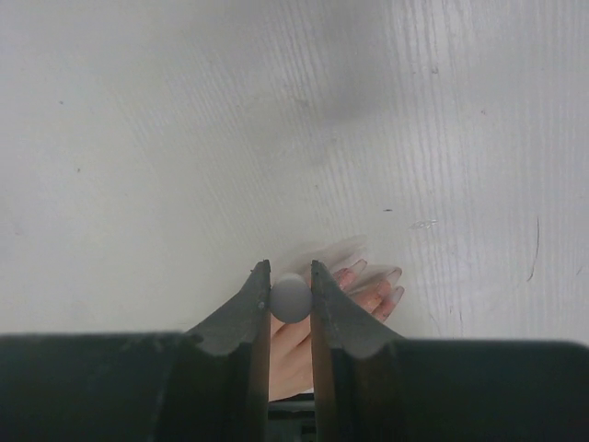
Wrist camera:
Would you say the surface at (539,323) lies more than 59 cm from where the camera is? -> Nope.
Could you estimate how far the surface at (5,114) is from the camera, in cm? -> Approximately 23.4 cm.
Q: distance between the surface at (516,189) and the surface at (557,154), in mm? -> I'd say 26 mm.
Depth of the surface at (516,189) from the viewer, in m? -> That's 0.206 m.
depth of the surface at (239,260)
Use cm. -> The surface at (239,260) sits about 26.7 cm away.
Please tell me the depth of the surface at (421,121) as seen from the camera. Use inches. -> Estimated at 7.7 in.
